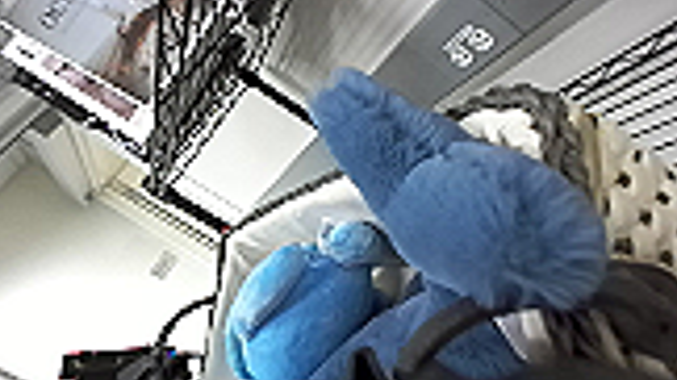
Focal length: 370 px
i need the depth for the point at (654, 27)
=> 488 mm
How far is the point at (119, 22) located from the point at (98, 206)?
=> 2654 mm
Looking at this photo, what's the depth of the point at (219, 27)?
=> 442 mm
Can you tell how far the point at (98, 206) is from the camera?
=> 2621 mm
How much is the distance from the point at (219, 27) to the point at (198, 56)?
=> 46 mm
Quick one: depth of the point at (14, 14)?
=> 471 mm
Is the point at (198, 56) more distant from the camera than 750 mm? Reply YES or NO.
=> NO
